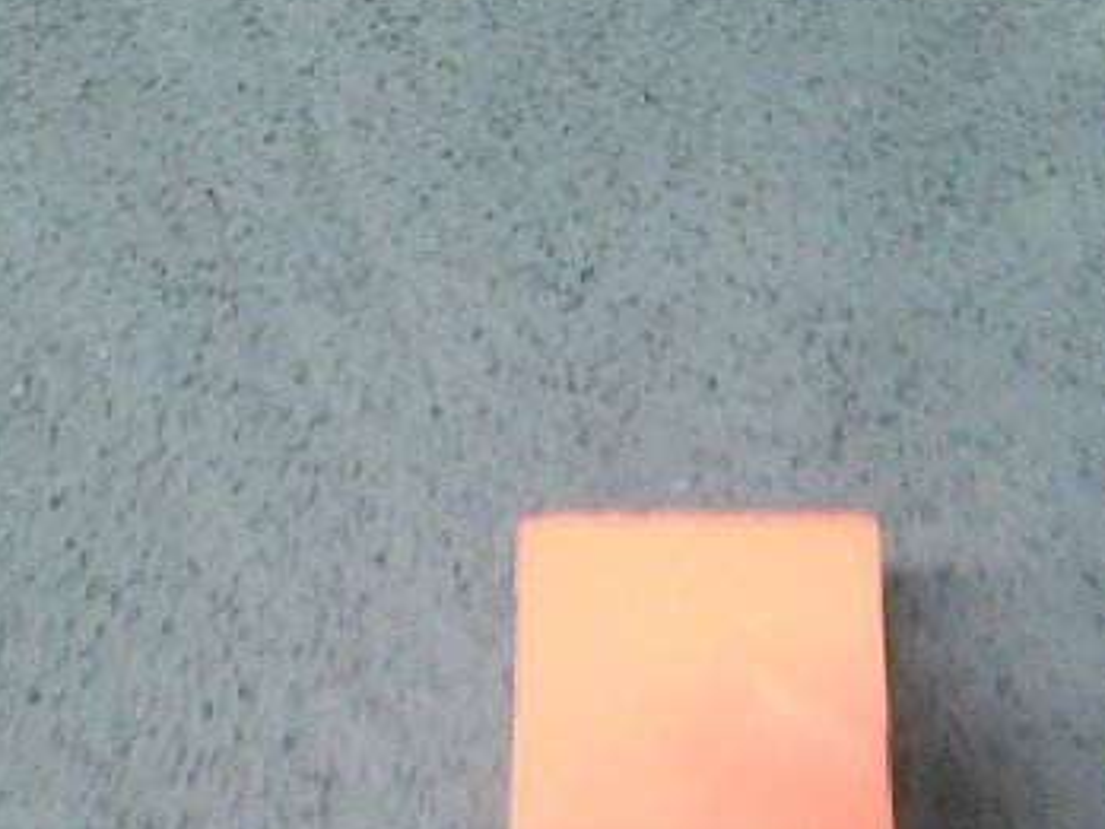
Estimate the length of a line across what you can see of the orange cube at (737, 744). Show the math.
True size ≈ 5.8 cm
Edge pixels: (512, 744), (890, 744)
Size in pixels = 890 - 512 = 378 px
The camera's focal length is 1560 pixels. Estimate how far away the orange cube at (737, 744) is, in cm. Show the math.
Depth = focal length * true size / size in pixels = 1560 * 5.8 / 378 = 23.9 cm
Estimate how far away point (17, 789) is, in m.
0.302
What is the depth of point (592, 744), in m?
0.240
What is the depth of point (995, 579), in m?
0.318
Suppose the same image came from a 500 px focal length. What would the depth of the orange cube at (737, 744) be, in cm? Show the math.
Depth = focal length * true size / size in pixels = 500 * 5.8 / 378 = 7.7 cm
